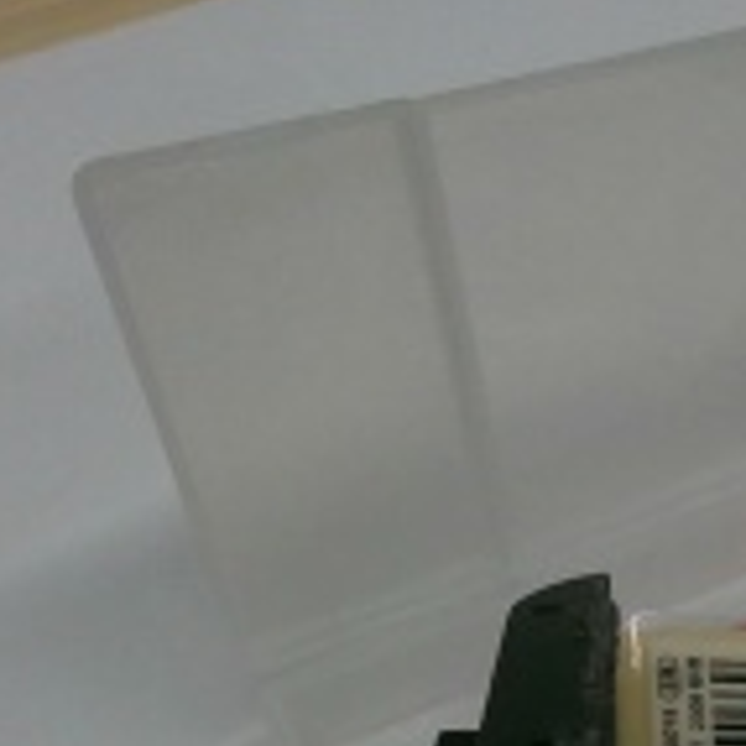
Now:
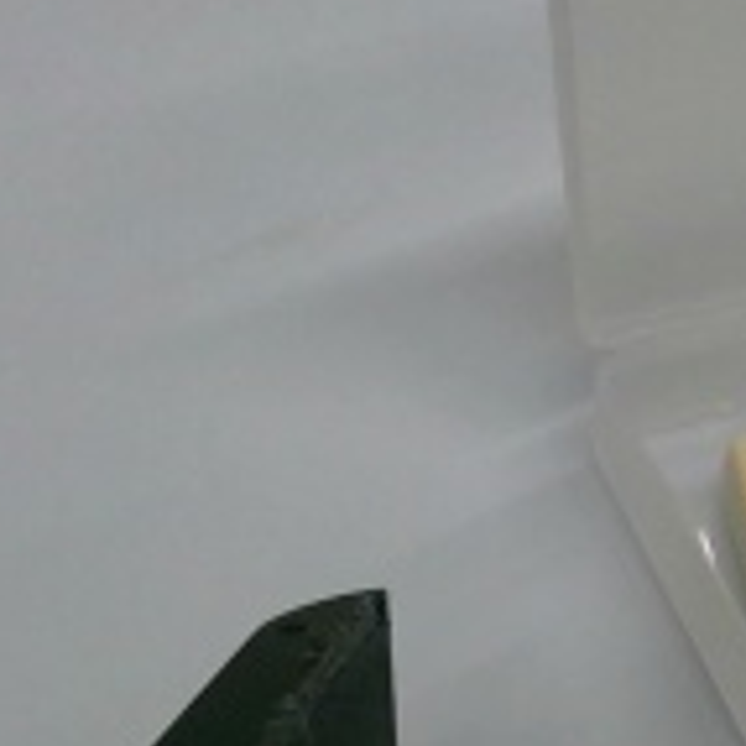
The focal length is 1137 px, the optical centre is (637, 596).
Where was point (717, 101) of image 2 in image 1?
[352, 408]
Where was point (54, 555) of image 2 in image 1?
out of view
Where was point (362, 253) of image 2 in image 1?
[55, 548]
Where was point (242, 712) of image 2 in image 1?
on the gripper
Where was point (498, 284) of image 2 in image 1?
[202, 568]
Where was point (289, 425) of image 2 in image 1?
out of view
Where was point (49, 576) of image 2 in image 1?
out of view
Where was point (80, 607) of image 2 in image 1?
out of view
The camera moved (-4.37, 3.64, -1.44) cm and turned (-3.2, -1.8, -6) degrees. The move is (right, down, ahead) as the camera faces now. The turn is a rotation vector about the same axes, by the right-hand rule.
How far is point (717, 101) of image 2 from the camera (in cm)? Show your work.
Same point in image 1: (352, 408)
Lens distortion: small
Without the rotation = (352, 408) rotated by (3.2, 1.8, 6) degrees = (411, 317)
Shift in x = 411 - 717 = -306 px
Pixels from centre = 411 - 637 = -226 px
Depth = (focal length * move right - pixels from centre * move ahead) / shift = (1137 * (-4.37) - (-226) * (-1.44)) / (-306) = (-4968.69 - 325.44) / (-306) = -5294.13 / (-306) = 17.3 cm
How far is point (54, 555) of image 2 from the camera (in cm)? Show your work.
Same point in image 1: out of view, so can't triangulate
Depth: about 17.7 cm
